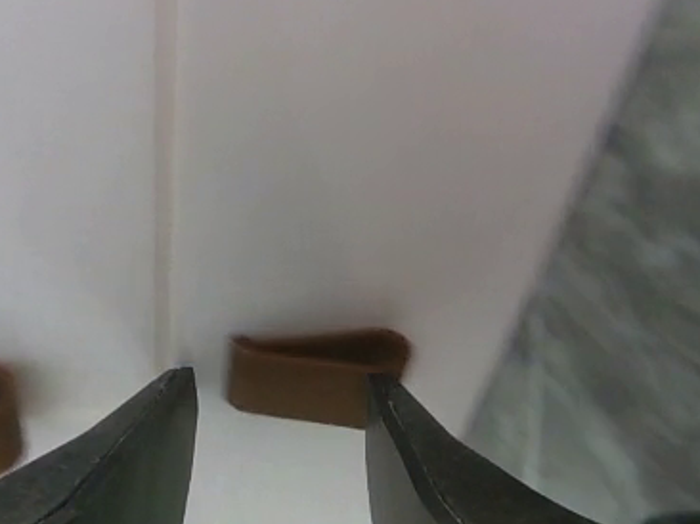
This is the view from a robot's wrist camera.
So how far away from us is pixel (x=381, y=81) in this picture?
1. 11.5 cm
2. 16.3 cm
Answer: 1
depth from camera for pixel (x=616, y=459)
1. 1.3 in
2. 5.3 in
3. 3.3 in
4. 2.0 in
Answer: 2
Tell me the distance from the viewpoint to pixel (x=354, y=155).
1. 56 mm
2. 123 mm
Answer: 2
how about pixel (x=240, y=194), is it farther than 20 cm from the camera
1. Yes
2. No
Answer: 2
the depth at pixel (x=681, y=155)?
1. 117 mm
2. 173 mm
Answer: 1
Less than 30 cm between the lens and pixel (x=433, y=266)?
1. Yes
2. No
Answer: 1
